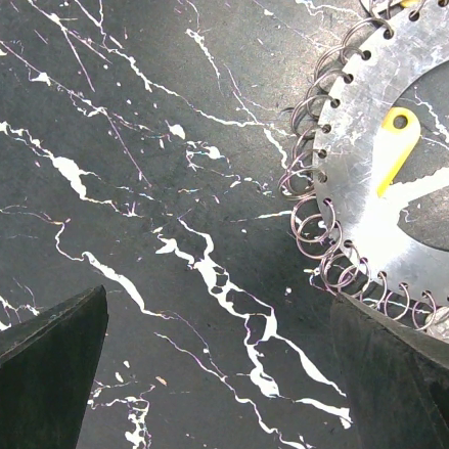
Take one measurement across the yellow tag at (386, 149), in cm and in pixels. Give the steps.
Real size ≈ 1.6 cm
Edges: (375, 143), (405, 160)
Size in the image = √((405 - 375)² + (160 - 143)²) = 34 px
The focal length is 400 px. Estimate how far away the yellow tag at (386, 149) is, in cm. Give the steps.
Depth = focal length × real size / size in the image = 400 × 1.6 / 34 = 18.8 cm
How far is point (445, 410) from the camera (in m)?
0.072
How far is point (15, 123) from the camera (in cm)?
22.8
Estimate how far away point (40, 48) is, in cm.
21.5
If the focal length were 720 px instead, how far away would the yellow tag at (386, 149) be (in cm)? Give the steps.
Depth = focal length × real size / size in the image = 720 × 1.6 / 34 = 33.9 cm
